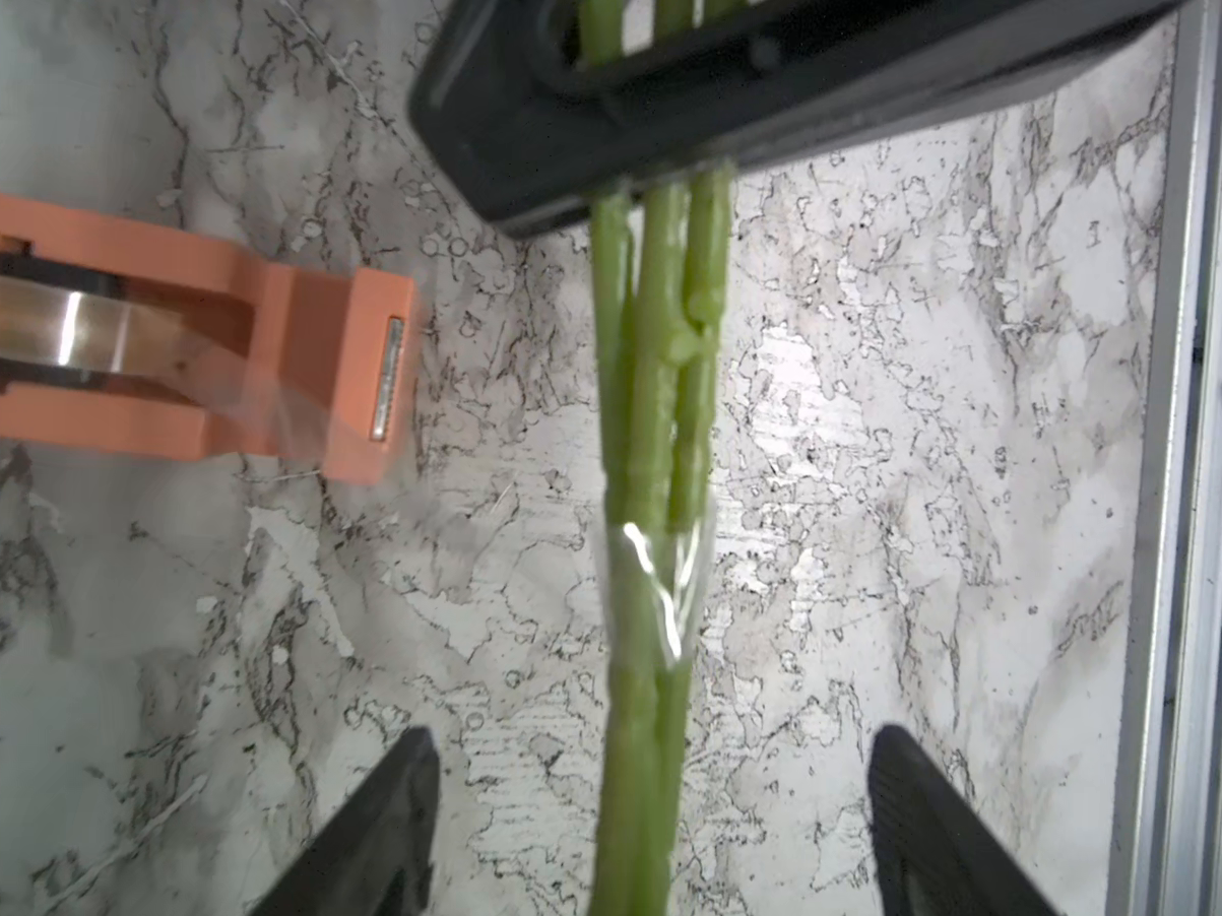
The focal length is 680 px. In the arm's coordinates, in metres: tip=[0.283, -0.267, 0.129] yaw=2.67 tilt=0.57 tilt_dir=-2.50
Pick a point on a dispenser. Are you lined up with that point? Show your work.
Dispenser: at (66, 324)
Going straight down, the gripper lands at: (536, 567)
Gap right in the image ≈ -0.094 m
Gap up in the image ≈ 0.060 m
Image right, in the arm's axes = (cos(yaw), sin(yaw)) = (cos(2.67), sin(2.67)) = (-0.891, 0.454)
Image up, in the arm's axes = (-sin(yaw), cos(yaw)) = (-0.454, -0.891)
Move = gap right × image right + gap up × image up = -0.094 × (-0.891, 0.454) + 0.060 × (-0.454, -0.891) = (0.057, -0.096) m
Goal = tip + move = (0.283, -0.267) + (0.057, -0.096) = (0.340, -0.363) m
Length of the move = √(0.057² + (-0.096)²) = 0.112 m
Lined up (within 0.02 m)? 0.112 ≥ 0.02, so no
